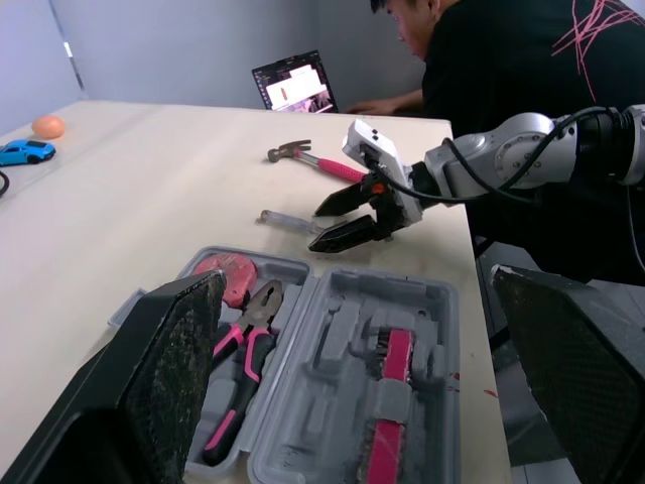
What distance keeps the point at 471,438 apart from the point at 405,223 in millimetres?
196

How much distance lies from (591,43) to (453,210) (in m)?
0.472

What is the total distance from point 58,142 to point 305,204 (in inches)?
18.90

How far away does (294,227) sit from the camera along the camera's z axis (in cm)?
44.1

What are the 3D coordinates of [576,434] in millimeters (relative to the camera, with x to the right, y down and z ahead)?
(46, 34, 71)

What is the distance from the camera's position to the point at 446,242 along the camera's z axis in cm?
41.8

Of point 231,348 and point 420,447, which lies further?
point 231,348

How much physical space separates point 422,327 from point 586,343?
9.93 inches

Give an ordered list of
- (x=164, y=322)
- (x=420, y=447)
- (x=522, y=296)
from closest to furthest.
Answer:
(x=164, y=322), (x=522, y=296), (x=420, y=447)

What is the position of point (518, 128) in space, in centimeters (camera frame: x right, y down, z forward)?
(16.0, -9.6, 32.6)

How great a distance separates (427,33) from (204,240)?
0.734 m

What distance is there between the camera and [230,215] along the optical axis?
46.2cm

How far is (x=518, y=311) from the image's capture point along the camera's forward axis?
9.2 cm

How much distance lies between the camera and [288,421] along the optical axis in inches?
9.87

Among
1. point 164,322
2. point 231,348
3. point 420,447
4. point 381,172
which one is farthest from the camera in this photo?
point 381,172

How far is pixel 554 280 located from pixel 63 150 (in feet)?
2.433

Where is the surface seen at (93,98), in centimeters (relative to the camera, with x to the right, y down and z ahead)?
(-55.4, -34.8, 92.8)

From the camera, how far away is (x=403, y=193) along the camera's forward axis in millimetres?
360

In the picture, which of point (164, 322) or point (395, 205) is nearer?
point (164, 322)

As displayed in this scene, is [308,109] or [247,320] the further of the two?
[308,109]

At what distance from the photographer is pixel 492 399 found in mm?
274

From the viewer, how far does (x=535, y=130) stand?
1.035 feet

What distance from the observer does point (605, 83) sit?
657mm
